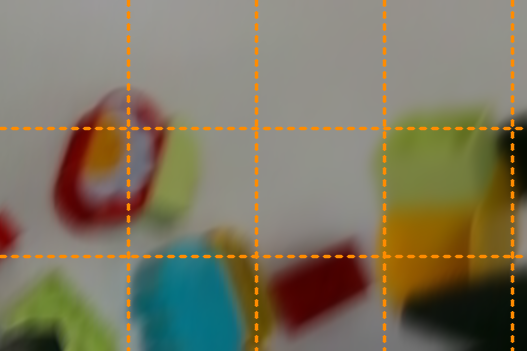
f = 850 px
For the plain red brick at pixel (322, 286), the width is 3.2cm.
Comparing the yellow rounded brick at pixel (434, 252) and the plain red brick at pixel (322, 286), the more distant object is the plain red brick.
